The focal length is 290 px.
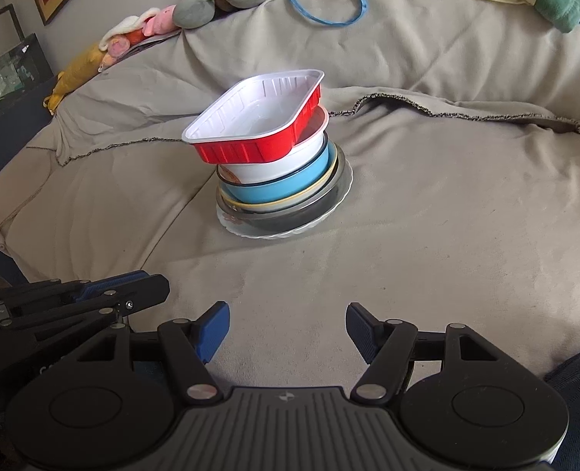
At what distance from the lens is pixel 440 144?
0.403m

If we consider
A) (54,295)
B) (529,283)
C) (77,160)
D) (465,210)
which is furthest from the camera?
(77,160)

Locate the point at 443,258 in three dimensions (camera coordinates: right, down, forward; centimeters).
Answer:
(16.7, 2.4, 27.9)

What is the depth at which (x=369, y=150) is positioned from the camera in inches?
16.85

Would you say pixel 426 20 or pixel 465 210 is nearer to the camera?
pixel 465 210

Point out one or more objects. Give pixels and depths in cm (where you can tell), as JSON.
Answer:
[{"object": "white bowl", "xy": [283, 165]}, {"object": "white plate", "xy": [245, 228], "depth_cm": 32.9}, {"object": "red foil tray", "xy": [245, 150], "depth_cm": 23.6}, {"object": "dark grey bowl", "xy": [295, 215], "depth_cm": 30.7}, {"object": "blue bowl", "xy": [279, 190], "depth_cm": 29.4}]

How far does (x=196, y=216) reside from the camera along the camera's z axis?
1.488ft

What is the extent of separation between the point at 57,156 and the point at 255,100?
1.248m

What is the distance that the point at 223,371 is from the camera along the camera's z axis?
266 millimetres

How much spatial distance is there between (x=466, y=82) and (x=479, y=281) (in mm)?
465

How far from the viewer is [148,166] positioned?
619 millimetres

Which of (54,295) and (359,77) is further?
(359,77)

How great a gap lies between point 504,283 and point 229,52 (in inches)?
27.55

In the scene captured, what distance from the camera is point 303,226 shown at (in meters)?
0.313

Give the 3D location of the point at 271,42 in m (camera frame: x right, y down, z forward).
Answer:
(-0.042, -0.444, 0.551)

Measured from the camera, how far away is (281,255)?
342mm

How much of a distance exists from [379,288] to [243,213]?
0.559 ft

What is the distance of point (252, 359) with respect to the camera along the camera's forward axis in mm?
269
